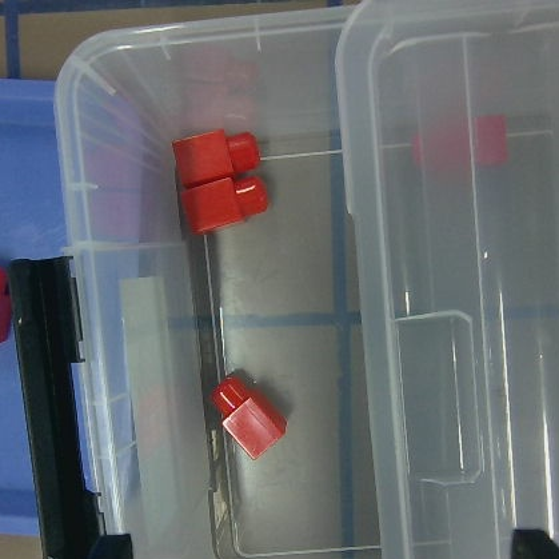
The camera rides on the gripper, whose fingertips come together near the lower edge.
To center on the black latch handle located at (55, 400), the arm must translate left.
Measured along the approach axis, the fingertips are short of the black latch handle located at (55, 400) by 0.147 metres.
